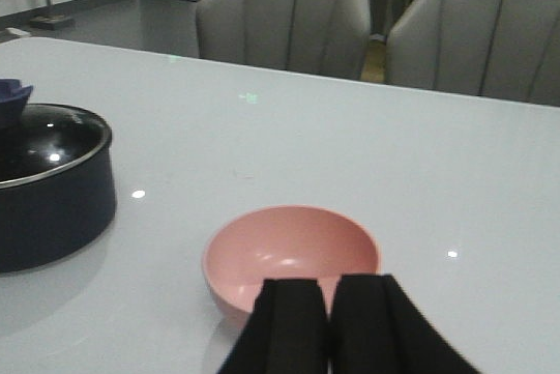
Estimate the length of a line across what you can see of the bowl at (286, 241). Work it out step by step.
True span ~ 13.4 cm
Opposite edges: (204, 271), (376, 247)
Span in the image = sqrt((376 - 204)**2 + (271 - 247)**2) = 174 px
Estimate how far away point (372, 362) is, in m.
0.088
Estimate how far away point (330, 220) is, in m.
0.438
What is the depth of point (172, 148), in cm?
65.6
